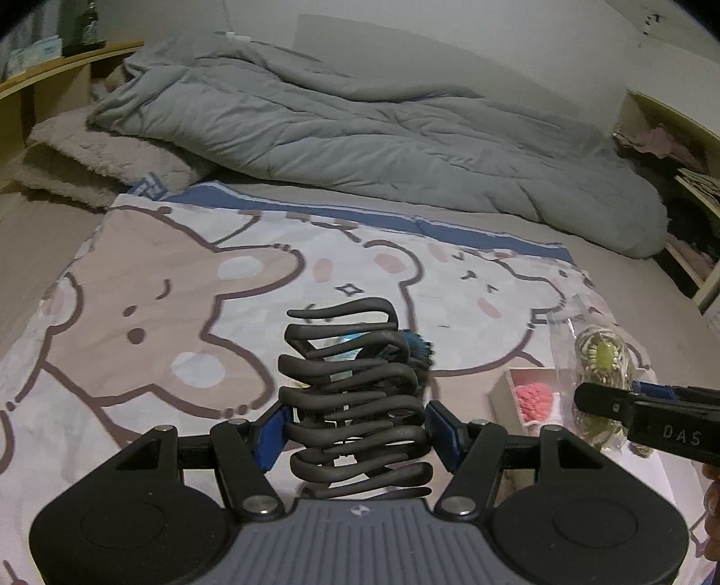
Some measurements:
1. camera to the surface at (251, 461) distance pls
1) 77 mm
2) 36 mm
1)
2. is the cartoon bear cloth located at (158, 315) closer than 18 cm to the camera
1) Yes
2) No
2)
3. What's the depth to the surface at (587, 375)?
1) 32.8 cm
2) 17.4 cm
2)
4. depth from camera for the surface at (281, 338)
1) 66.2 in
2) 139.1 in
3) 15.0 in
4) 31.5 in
3)
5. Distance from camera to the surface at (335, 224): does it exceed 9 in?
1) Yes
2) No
1)
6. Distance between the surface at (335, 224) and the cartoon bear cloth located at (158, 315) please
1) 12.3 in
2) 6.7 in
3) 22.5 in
1)
